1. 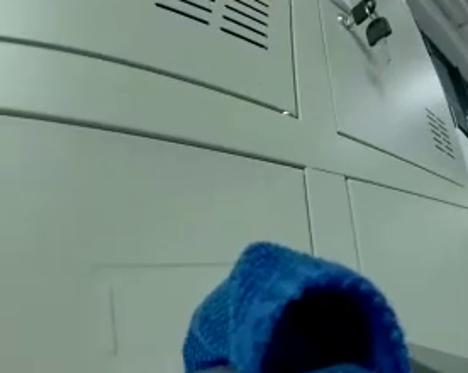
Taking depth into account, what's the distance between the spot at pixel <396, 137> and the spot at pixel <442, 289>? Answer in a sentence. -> In the real scene, the spot at pixel <396, 137> and the spot at pixel <442, 289> are separated by 13.9 centimetres, point to point.
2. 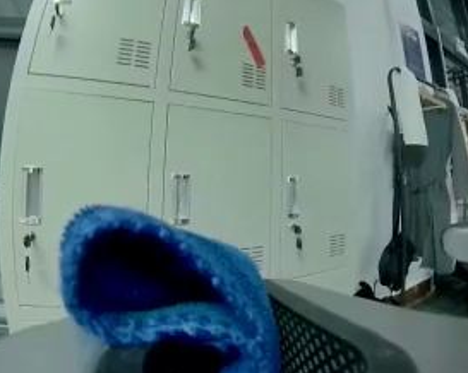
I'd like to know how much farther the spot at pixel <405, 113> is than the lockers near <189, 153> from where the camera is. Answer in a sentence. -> How much farther the spot at pixel <405, 113> is than the lockers near <189, 153> from the camera: 61.7 centimetres.
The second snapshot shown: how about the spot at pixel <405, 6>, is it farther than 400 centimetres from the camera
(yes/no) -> No
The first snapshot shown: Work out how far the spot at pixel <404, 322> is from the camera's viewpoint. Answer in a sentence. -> The range from the camera to the spot at pixel <404, 322> is 12.1 centimetres.
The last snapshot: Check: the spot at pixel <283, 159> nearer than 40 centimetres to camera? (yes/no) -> No
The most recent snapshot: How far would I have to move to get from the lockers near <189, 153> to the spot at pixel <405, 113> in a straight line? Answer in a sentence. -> Taking depth into account, the lockers near <189, 153> and the spot at pixel <405, 113> are 119.5 centimetres apart.
